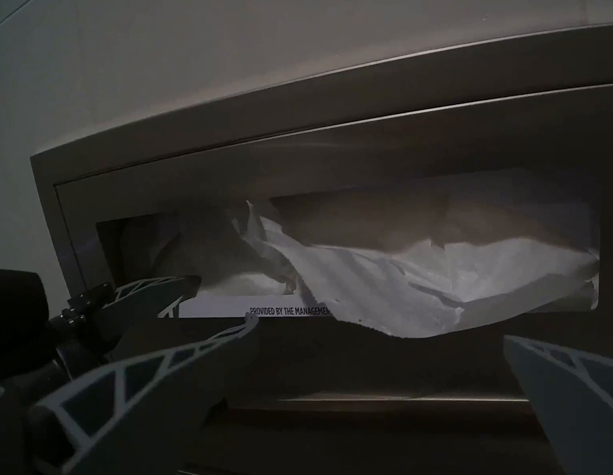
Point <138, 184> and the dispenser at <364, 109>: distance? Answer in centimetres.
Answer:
15.8 cm
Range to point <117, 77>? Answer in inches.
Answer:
10.0 in
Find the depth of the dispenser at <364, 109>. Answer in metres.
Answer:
0.190 m
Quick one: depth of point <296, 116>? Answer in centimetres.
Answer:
20.5 cm
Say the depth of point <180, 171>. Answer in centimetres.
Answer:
24.5 cm
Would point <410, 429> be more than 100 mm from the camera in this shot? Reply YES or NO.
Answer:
YES
